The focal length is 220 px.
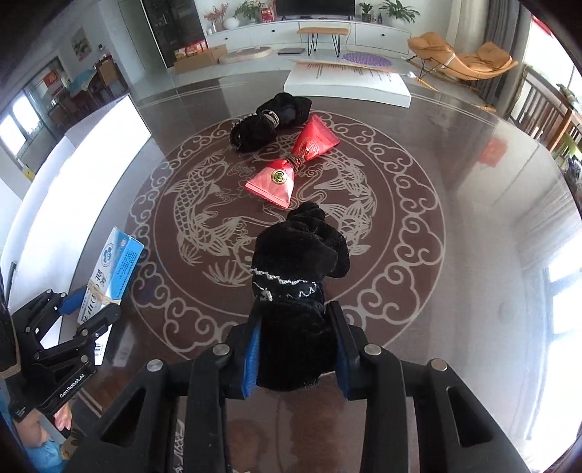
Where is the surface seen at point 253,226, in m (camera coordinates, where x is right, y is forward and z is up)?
(-0.038, 0.203, 0.021)

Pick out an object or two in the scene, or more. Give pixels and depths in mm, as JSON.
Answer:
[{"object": "black pouch", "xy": [298, 291], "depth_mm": 115}]

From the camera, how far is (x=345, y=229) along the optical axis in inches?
7.60

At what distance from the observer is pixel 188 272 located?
189 millimetres

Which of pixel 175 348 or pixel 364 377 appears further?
pixel 175 348

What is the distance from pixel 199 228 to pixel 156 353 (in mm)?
128

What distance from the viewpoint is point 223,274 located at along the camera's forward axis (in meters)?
0.18

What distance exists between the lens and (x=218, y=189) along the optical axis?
0.747 feet

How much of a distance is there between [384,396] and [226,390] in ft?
0.17

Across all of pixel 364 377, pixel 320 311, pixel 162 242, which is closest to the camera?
pixel 364 377

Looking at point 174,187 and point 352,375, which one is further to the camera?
point 174,187

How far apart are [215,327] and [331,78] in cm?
38.4

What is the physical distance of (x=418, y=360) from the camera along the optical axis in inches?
5.50

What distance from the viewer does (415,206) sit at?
19.7 centimetres

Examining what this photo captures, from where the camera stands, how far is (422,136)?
243mm

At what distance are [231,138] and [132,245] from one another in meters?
0.16

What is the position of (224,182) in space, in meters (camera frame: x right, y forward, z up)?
(-0.078, 0.231, 0.075)

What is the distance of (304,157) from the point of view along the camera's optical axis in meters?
0.21
